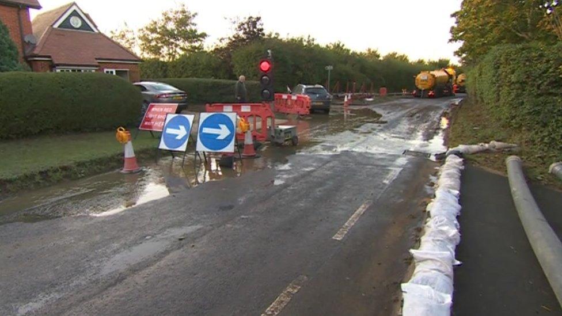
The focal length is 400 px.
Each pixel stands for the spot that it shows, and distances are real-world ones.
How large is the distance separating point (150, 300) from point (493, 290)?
9.87 feet

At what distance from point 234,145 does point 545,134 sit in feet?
23.7

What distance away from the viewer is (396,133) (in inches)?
580

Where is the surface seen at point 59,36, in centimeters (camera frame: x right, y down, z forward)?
(-1328, -729, 2386)

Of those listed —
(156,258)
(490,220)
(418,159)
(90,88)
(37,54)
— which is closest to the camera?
(156,258)

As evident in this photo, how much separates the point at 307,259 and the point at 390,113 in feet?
66.5

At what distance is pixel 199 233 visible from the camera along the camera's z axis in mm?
5023

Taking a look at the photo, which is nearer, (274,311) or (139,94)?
(274,311)

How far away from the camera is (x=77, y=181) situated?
25.7ft

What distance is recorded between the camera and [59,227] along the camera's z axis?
5.28 meters

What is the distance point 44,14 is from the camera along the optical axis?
87.4ft

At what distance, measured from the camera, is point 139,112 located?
13.4 metres

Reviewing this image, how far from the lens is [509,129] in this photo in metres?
11.8

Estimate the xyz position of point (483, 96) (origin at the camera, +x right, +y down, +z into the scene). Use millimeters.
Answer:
(9049, -2747, 17734)

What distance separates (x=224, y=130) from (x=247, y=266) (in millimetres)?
5435

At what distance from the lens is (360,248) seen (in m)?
4.58

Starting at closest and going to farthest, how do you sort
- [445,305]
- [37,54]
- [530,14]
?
[445,305] < [530,14] < [37,54]

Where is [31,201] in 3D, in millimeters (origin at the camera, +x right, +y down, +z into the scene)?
(-4060, 713, 6484)

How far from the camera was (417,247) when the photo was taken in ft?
14.8

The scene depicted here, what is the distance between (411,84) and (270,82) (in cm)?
5136

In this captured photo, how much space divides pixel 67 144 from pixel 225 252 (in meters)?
7.72

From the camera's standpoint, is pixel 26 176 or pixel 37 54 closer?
pixel 26 176

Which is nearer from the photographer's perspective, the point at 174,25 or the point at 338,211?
the point at 338,211
